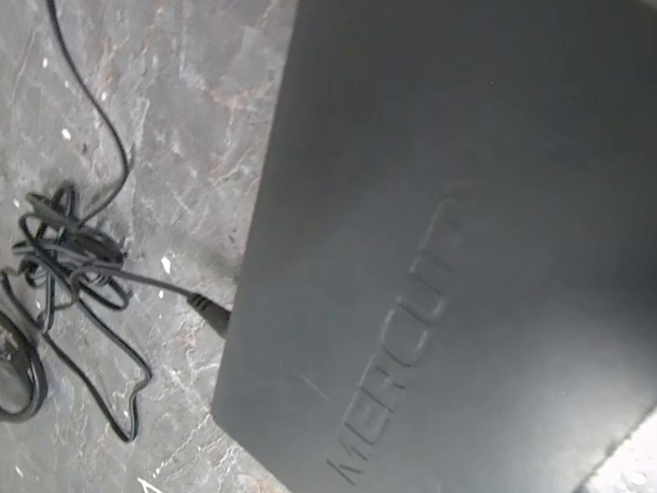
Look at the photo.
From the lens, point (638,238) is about 7.6 centimetres away.
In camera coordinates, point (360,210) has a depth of 11.2 centimetres.
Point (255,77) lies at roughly 15.3 centimetres from the camera.
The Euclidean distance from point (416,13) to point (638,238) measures 5.6 centimetres.
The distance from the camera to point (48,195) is 25.2 centimetres.
